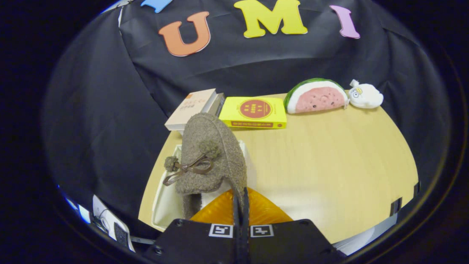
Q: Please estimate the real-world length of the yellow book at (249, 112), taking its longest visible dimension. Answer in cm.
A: about 26.6 cm
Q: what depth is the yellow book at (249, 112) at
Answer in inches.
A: about 21.6 in
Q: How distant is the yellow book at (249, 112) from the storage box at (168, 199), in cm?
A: about 45.3 cm
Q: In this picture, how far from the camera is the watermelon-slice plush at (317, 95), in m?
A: about 0.499 m
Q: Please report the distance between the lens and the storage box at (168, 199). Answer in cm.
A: about 24.5 cm
